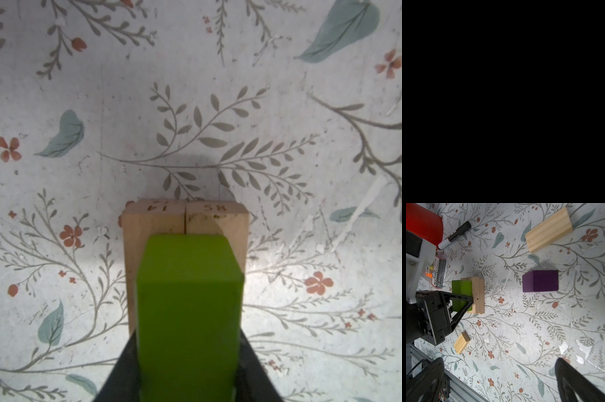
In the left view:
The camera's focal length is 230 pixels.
[INFO] planar gripper move to the lime-green block at x=188, y=296: 0.0 inches to the right, then 1.5 inches up
[INFO] planar gripper move to the pale wood bricks at x=184, y=217: 0.0 inches to the right, then 1.7 inches up
[INFO] remaining fingertip advance to the pale wood bricks at x=184, y=217: 0.6 inches
[INFO] the lime-green block at x=188, y=296 range from camera: 2.4 inches
